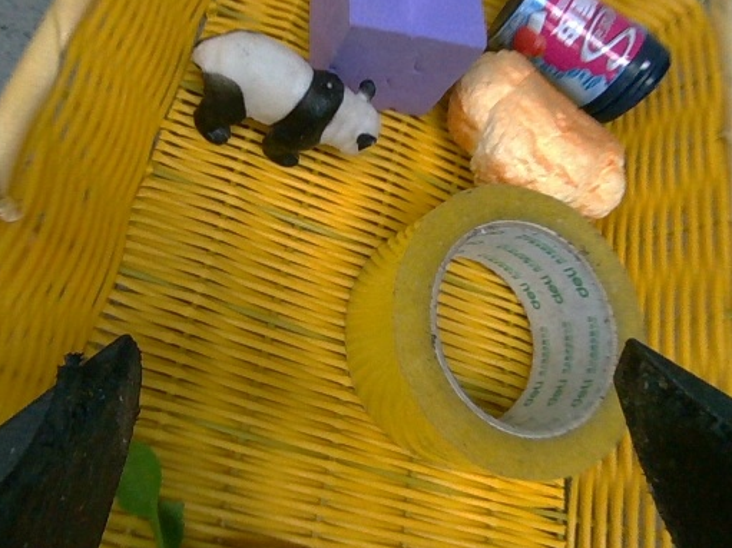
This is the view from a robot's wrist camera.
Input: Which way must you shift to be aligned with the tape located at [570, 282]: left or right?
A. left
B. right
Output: B
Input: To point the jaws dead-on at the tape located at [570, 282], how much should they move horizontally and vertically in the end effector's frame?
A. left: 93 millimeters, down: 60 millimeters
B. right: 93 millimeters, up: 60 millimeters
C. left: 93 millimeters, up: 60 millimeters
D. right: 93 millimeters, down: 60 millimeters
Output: D
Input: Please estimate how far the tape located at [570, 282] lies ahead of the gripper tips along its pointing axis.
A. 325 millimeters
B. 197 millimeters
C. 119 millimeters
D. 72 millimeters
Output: C
